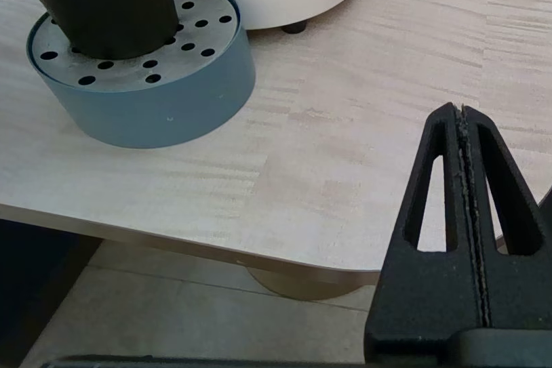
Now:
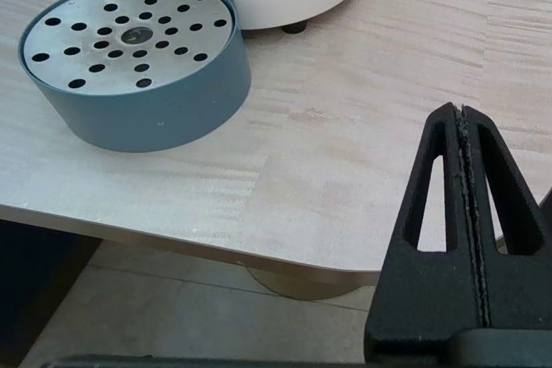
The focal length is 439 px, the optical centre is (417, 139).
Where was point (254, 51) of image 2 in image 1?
[255, 50]
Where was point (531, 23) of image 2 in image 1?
[531, 23]
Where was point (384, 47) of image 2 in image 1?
[384, 47]
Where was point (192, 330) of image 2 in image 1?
[193, 330]
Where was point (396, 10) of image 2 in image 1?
[396, 10]
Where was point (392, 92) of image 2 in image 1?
[392, 92]
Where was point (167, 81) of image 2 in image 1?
[168, 81]
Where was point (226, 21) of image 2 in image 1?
[231, 17]
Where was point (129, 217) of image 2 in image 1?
[130, 216]
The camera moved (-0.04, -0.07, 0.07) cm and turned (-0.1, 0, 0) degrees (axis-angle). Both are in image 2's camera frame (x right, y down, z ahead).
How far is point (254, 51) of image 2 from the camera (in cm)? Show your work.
In image 1: (255, 50)
Lens distortion: small
Without the rotation = (255, 50) rotated by (0.1, 0, 0) degrees = (255, 49)
Parallax in y = 49 - 51 = -2 px, too small to triangulate
Depth ≈ 34.0 cm
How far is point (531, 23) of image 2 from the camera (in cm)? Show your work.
In image 1: (531, 23)
Lens distortion: small
Without the rotation = (531, 23) rotated by (0.1, 0, 0) degrees = (531, 22)
Parallax in y = 22 - 23 = -1 px, too small to triangulate
Depth ≈ 38.1 cm
